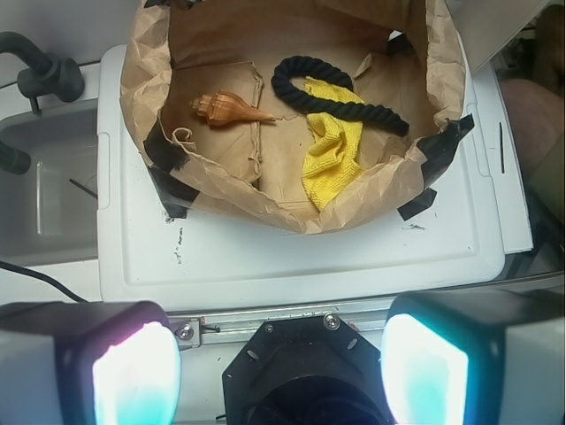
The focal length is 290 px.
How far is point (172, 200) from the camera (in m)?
0.258
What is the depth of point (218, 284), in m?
0.292
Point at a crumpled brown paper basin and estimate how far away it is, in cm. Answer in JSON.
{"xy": [141, 80], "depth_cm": 20.3}
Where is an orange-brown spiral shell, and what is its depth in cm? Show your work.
Location: (228, 110)
Edge pixels: (231, 92), (235, 123)
Size in pixels = √((235 - 231)² + (123 - 92)²) = 31 px
Real size ≈ 2.9 cm
Distance from the camera = focal length × real size / size in pixels = 290 × 2.9 / 31 = 27.1 cm
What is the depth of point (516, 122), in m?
0.338
